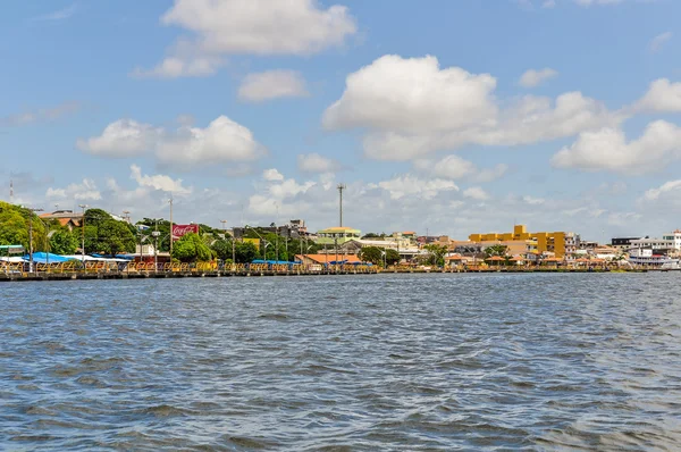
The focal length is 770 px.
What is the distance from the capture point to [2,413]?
480 inches

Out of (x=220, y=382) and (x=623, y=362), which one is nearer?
(x=220, y=382)

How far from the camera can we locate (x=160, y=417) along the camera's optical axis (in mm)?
11984

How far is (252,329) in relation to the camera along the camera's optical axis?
27.0 metres

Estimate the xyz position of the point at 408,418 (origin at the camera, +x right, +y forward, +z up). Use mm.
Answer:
(1054, 11945, -3001)

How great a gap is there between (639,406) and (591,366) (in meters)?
4.71

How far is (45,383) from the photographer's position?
1535cm

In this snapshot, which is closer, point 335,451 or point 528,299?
point 335,451

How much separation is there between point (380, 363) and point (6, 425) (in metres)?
8.82

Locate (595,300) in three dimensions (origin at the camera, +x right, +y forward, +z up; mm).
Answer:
(16338, 49094, -4767)

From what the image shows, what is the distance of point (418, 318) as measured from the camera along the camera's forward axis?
3322cm

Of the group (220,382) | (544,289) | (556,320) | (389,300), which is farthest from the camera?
(544,289)

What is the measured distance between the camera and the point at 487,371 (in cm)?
1672

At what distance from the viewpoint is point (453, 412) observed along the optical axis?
12.3 m

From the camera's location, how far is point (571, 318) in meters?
32.7

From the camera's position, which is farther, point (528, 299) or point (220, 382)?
point (528, 299)

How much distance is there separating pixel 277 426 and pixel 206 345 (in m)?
10.9

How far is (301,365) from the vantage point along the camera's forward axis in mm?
17734

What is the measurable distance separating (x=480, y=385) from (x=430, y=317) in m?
18.9

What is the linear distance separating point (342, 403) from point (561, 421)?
3631 mm

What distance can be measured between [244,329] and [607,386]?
594 inches

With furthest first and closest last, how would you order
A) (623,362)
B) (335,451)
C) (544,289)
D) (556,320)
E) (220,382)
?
(544,289)
(556,320)
(623,362)
(220,382)
(335,451)

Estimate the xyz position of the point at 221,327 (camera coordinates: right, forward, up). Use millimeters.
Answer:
(-4359, 28141, -3733)
